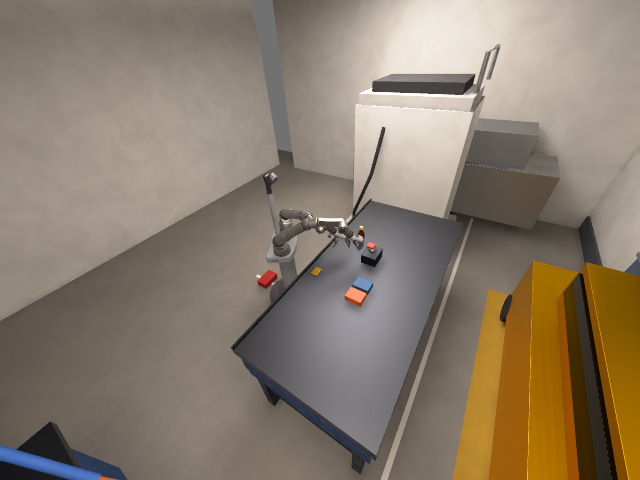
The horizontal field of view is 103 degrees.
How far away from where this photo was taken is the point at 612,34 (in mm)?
2573

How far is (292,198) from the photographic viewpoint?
4.825 metres

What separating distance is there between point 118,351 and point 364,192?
317.9 cm

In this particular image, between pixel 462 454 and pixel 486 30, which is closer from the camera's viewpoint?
pixel 462 454

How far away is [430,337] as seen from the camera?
2.480m

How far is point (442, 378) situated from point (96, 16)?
522.6 centimetres

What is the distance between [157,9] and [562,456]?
562.8 centimetres

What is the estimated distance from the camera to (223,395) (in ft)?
7.208

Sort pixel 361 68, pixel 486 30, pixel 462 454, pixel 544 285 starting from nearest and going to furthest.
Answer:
pixel 462 454 → pixel 544 285 → pixel 486 30 → pixel 361 68

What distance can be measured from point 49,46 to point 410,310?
4.379 meters

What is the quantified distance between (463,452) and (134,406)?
8.624 feet

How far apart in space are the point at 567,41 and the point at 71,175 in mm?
5891

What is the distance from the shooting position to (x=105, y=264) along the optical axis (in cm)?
365.8

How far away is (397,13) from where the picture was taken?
340.3 centimetres

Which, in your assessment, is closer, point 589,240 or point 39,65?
point 39,65

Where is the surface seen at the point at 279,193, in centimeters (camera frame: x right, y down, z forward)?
(-79.8, -91.6, 501.4)

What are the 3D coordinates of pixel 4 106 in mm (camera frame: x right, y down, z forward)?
(-3157, -1336, 2546)

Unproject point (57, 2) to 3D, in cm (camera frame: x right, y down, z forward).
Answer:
(-271.1, -245.2, 262.7)

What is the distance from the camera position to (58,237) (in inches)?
125.46

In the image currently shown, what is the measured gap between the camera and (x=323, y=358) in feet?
5.033

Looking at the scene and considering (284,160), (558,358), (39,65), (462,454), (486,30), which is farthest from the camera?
(284,160)

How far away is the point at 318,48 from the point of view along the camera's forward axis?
4203 mm
